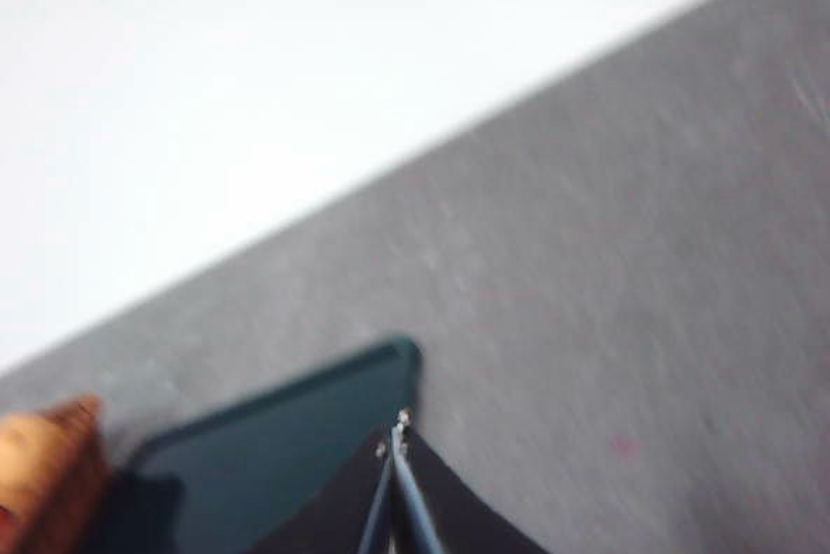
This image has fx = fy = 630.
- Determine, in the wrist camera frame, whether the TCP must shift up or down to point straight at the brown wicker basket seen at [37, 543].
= down
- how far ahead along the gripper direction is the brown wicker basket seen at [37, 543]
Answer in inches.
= 9.1
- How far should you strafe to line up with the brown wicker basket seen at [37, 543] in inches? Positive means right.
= -9.2
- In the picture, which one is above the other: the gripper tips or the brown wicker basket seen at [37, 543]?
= the gripper tips
